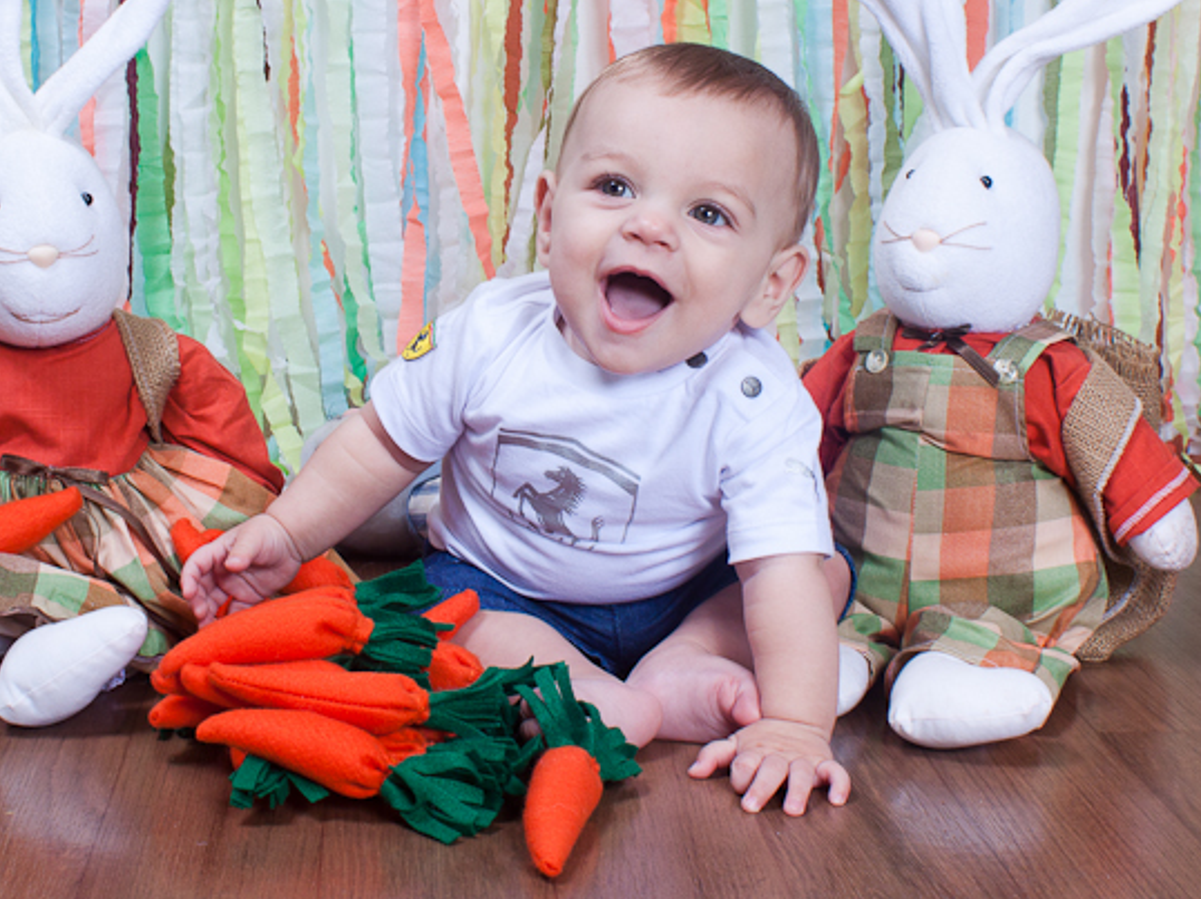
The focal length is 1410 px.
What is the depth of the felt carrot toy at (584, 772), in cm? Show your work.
Opposite edges: (544, 665), (556, 876)
Actual span ≈ 12.3 cm
Span in pixels = √((556 - 544)² + (876 - 665)²) = 211 px
Depth = focal length · actual span / span in pixels = 1410 · 12.3 / 211 = 82.2 cm
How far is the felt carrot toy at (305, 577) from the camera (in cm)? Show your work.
Opposite edges: (171, 539), (354, 587)
Actual span ≈ 14.5 cm
Span in pixels = √((354 - 171)² + (587 - 539)²) = 189 px
Depth = focal length · actual span / span in pixels = 1410 · 14.5 / 189 = 108.2 cm
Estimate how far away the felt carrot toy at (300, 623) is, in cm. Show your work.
Opposite edges: (168, 651), (431, 660)
Actual span ≈ 17.2 cm
Span in pixels = √((431 - 168)² + (660 - 651)²) = 263 px
Depth = focal length · actual span / span in pixels = 1410 · 17.2 / 263 = 92.2 cm
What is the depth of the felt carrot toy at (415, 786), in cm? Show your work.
Opposite edges: (214, 720), (535, 756)
Actual span ≈ 18.8 cm
Span in pixels = √((535 - 214)² + (756 - 720)²) = 323 px
Depth = focal length · actual span / span in pixels = 1410 · 18.8 / 323 = 82.1 cm
